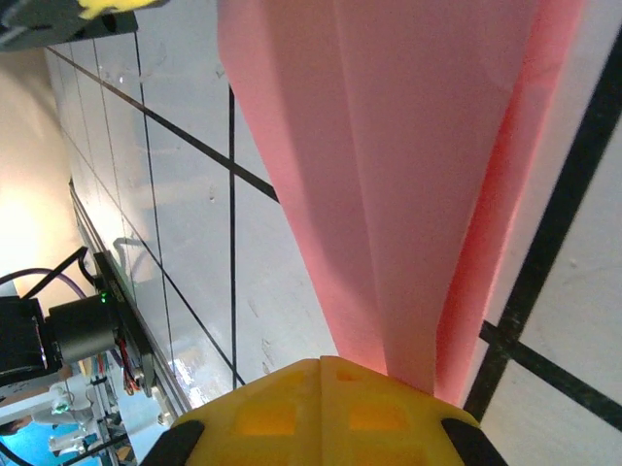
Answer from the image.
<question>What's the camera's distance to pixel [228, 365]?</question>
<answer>0.187 m</answer>
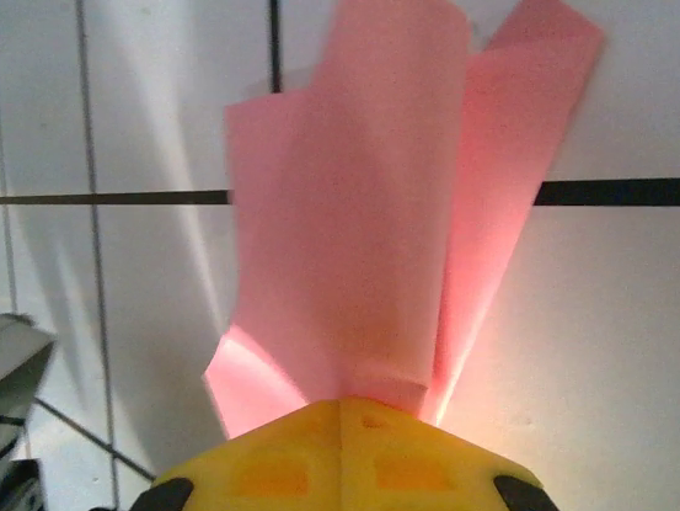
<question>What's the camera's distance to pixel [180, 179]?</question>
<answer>0.142 m</answer>
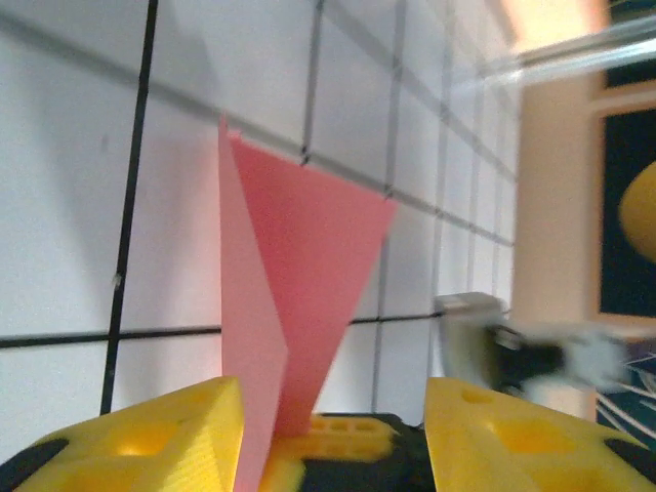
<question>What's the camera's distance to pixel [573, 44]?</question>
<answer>0.636 m</answer>
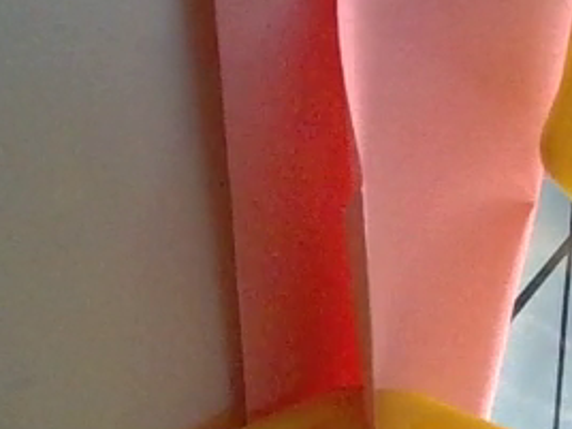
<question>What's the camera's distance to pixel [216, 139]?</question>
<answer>0.077 m</answer>
